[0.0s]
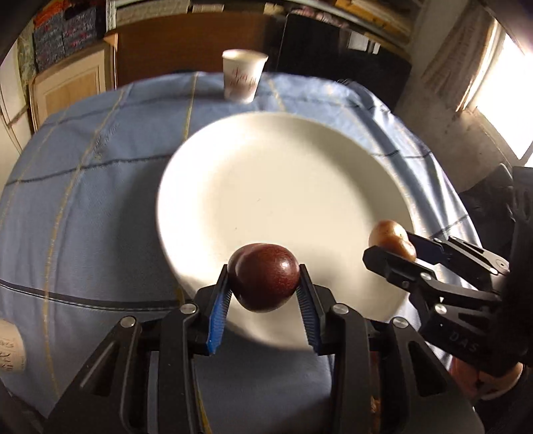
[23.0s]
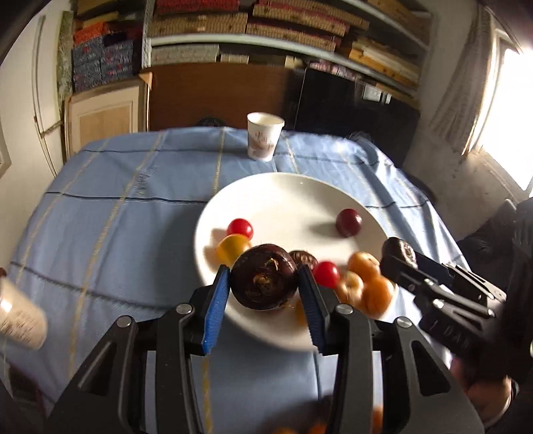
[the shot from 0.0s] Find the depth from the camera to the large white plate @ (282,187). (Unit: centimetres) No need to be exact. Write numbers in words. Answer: Twenty-one centimetres.
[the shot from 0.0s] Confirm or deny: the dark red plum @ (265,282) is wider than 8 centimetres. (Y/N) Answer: N.
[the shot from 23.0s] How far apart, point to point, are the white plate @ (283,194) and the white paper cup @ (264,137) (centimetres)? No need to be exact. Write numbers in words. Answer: Thirteen centimetres.
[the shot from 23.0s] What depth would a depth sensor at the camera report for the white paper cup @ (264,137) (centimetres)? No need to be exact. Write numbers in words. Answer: Thirty-seven centimetres.
